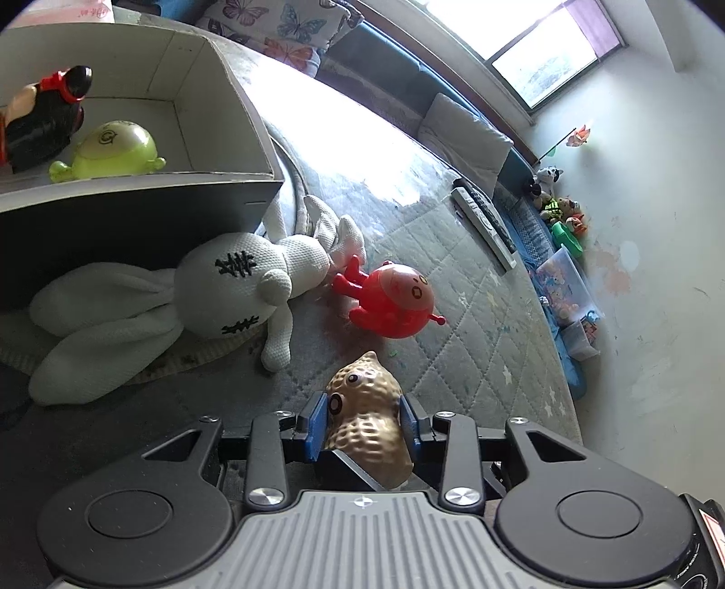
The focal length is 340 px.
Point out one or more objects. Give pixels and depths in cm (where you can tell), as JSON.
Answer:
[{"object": "open box", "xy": [218, 113], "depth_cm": 17.5}, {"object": "white plush rabbit", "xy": [218, 290], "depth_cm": 13.1}, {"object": "red round toy", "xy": [392, 299], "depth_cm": 20.8}, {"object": "black-and-red toy", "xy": [45, 113]}, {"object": "green toy", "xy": [111, 152], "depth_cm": 11.1}, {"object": "tan peanut toy", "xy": [367, 422], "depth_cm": 14.9}]

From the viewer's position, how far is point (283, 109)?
32.4cm

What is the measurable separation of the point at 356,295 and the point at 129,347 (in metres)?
0.15

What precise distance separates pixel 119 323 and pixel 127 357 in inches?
0.58

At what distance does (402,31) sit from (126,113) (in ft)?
7.42

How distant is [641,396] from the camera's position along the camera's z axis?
1.38m

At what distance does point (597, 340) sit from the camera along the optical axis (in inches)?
66.77

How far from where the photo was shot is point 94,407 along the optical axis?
0.11 m

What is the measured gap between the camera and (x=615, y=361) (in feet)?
5.14

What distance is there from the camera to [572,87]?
2.05 metres

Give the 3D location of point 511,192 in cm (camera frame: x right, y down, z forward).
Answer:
(105.6, -90.8, 213.2)

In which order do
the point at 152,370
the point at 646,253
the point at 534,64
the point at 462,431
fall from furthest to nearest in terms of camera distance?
the point at 534,64, the point at 646,253, the point at 152,370, the point at 462,431

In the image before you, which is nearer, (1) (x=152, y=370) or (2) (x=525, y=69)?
(1) (x=152, y=370)

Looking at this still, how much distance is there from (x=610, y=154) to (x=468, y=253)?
2.38 meters

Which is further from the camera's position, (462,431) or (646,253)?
(646,253)

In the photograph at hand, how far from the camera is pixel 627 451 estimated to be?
1355 mm

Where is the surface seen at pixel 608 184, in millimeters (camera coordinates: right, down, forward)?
(1701, -944, 1752)

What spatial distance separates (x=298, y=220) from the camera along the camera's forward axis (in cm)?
25.2
